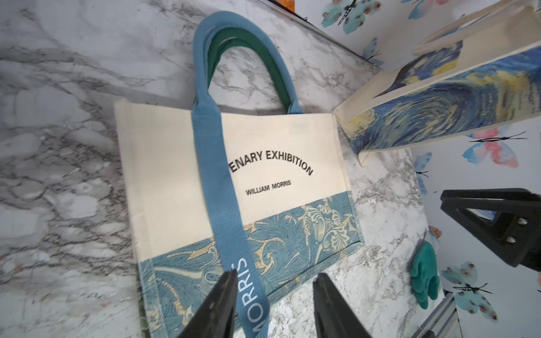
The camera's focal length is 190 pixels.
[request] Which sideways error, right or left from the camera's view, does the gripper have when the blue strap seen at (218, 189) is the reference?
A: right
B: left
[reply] A
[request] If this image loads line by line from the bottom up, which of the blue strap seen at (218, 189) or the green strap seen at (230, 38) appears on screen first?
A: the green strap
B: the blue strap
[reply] B
